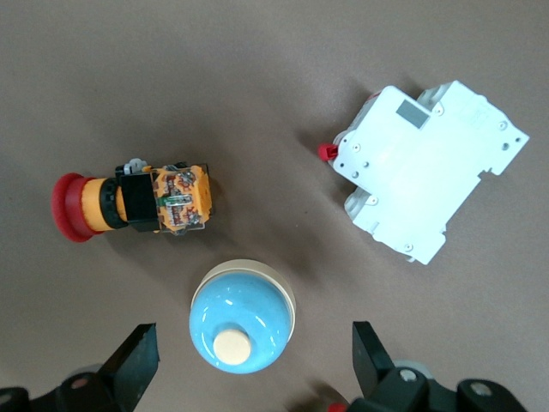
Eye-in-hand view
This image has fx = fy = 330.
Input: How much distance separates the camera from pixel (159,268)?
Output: 20.9 cm.
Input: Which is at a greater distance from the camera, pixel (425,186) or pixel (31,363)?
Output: Pixel (31,363).
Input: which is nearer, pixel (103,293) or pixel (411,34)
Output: Pixel (411,34).
